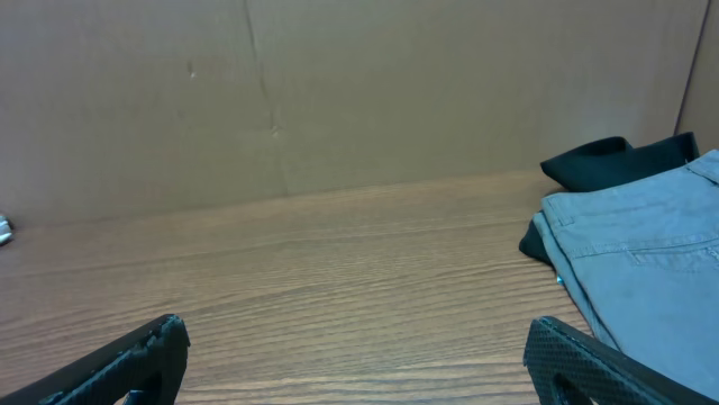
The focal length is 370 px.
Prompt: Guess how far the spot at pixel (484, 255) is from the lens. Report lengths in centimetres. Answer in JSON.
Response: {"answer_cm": 42.0}

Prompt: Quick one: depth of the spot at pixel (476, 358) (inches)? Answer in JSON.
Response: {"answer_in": 11.7}

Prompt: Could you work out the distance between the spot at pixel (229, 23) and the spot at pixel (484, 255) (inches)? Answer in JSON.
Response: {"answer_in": 18.3}

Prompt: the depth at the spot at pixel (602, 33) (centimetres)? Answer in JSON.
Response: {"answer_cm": 53.8}

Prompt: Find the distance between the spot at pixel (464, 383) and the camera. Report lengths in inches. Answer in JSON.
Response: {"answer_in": 11.0}

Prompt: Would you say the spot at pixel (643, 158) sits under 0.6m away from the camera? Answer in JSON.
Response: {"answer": true}

